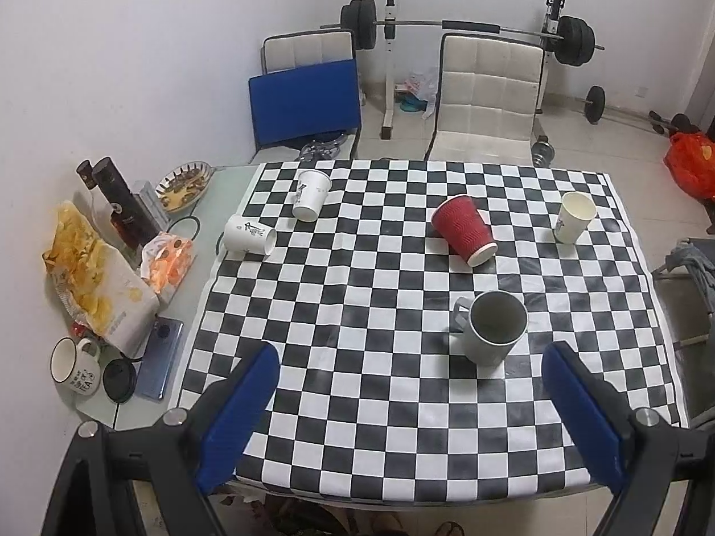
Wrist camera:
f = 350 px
**Question:** Let's figure out how wide the red paper cup is. Measure in m. No need to be exact.
**Answer:** 0.07 m.

**Question:** What is the distance between the red paper cup located at [457, 219] and the dark bottle located at [126, 206], measured point to point in m? No need to be exact.
**Answer:** 0.64 m.

**Question:** What distance is there between the phone located at [160, 347] and the white mug located at [492, 320] in m? No need to be exact.
**Answer:** 0.58 m.

**Question:** Length of the red paper cup in m? No need to be exact.
**Answer:** 0.13 m.

